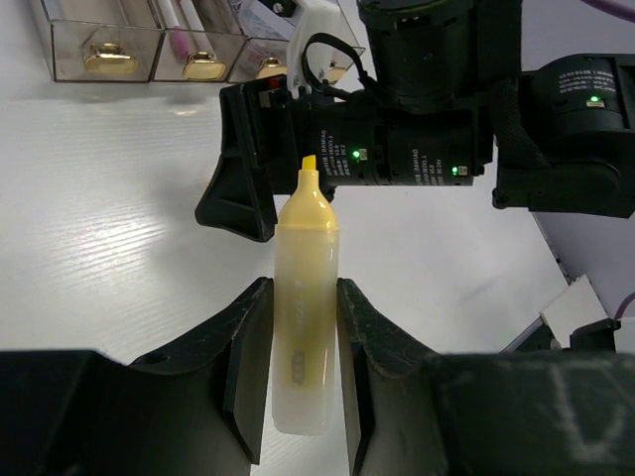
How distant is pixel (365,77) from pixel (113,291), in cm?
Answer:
23.4 cm
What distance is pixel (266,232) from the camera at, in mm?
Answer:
263 mm
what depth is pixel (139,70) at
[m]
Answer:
0.341 m
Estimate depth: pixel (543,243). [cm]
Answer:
66.5 cm
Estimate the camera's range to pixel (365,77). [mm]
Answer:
210 mm
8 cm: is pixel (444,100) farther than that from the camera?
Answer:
yes
